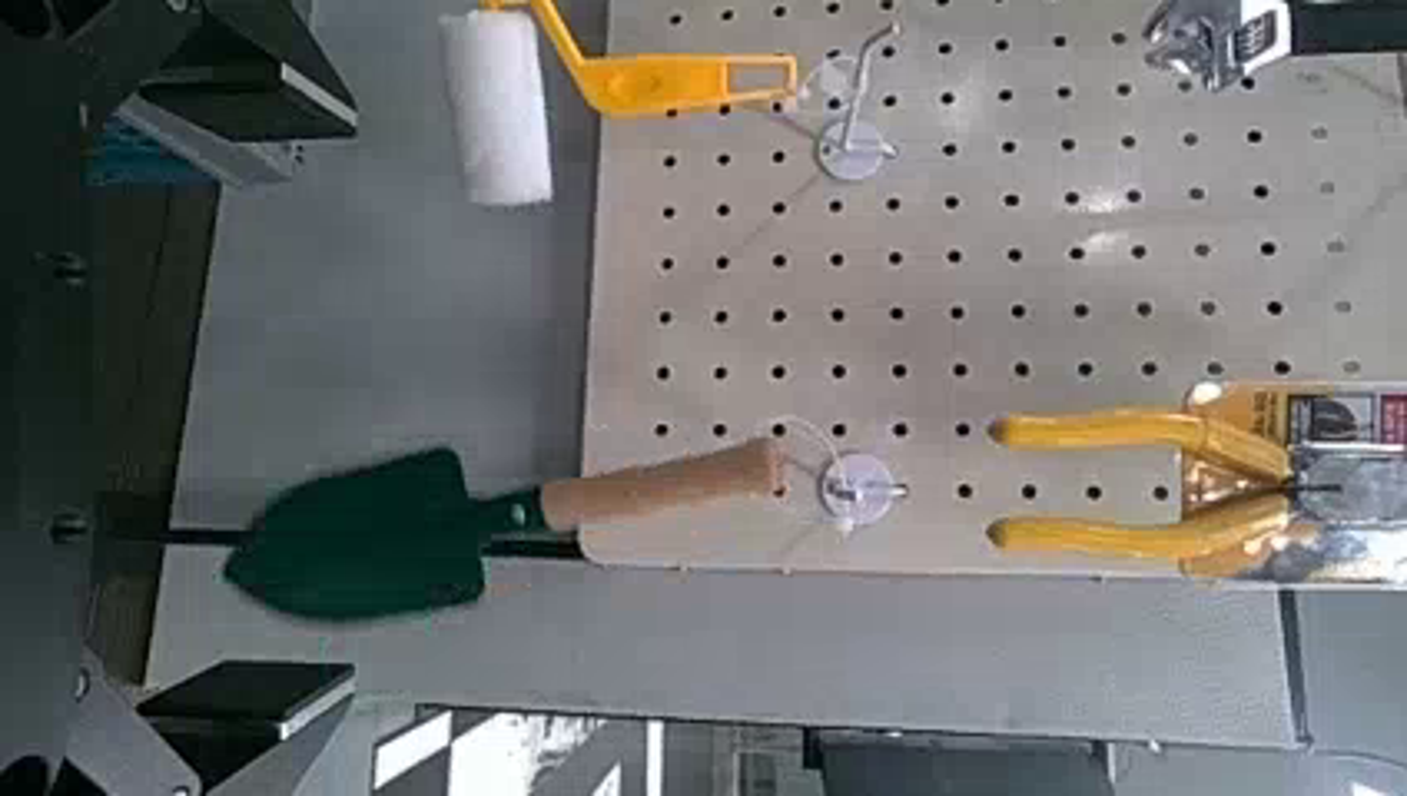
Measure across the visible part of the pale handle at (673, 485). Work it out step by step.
Physical span ≈ 8.4 cm
Opposite edges: (547, 511), (781, 463)
Apparent span = √((781 - 547)² + (511 - 463)²) = 239 px
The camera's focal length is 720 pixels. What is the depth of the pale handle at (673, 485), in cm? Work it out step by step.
Depth = focal length × physical span / apparent span = 720 × 8.4 / 239 = 25.3 cm
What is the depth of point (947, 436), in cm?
34.0
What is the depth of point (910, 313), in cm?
35.2
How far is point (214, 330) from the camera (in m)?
0.434
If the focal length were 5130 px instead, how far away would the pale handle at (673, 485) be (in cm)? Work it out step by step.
Depth = focal length × physical span / apparent span = 5130 × 8.4 / 239 = 180.3 cm
